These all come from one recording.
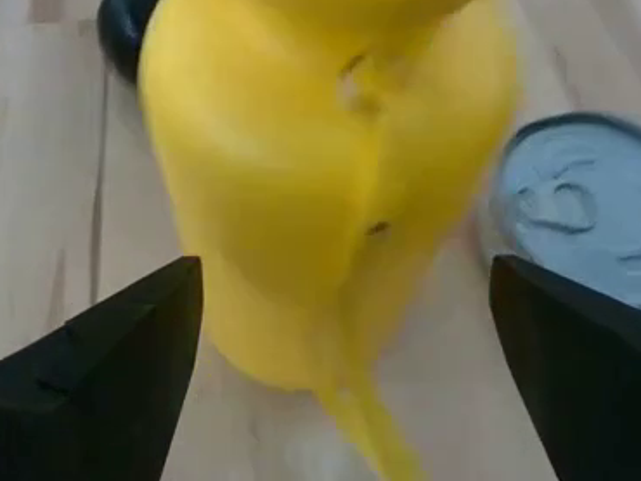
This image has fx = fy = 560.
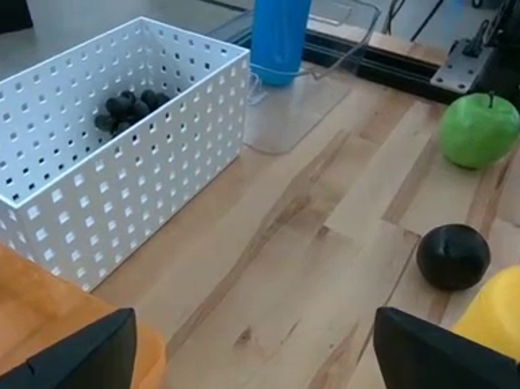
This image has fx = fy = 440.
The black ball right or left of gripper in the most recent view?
right
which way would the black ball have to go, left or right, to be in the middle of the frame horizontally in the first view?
right
